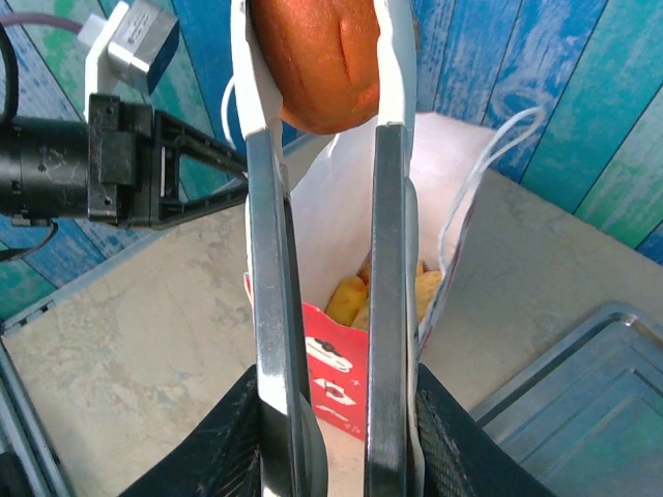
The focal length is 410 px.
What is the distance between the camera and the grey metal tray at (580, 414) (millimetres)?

443 mm

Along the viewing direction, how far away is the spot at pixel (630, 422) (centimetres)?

43.6 cm

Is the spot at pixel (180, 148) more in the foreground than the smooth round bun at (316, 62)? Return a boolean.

false

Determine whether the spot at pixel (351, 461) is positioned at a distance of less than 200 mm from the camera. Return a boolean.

false

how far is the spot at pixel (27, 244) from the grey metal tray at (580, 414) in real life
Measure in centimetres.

72.1 cm

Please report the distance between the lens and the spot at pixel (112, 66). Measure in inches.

9.1 in

